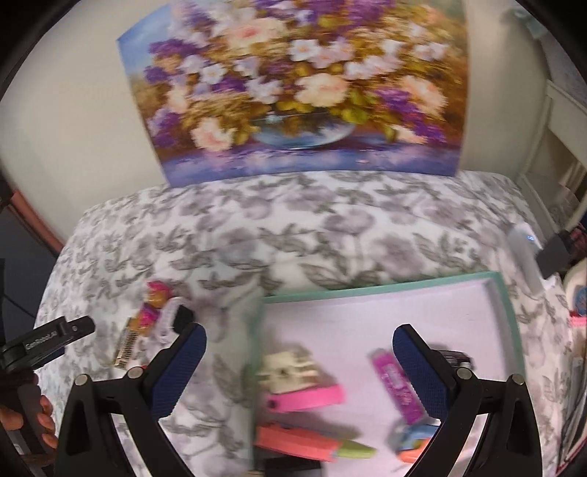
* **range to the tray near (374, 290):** 8.7 inches
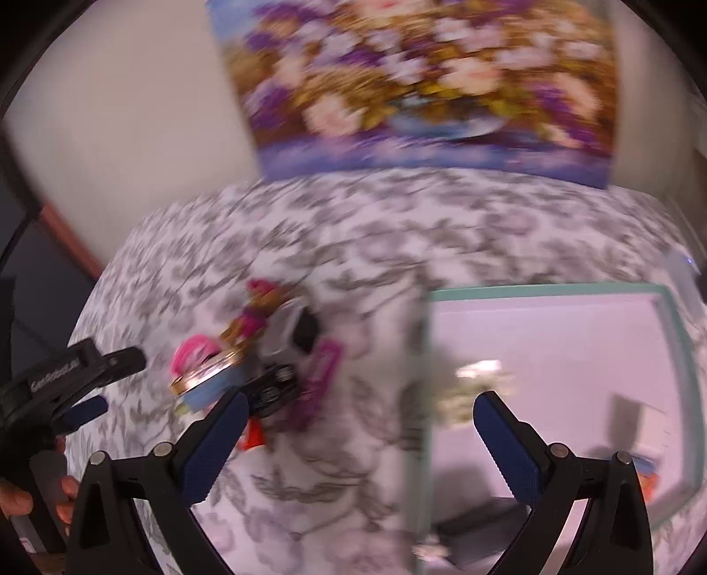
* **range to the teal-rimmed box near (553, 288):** 7.4 inches
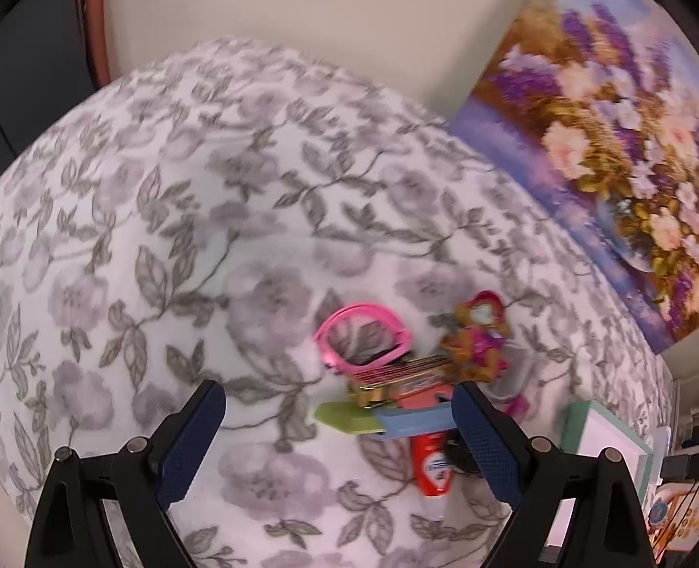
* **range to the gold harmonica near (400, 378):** 6.8 inches
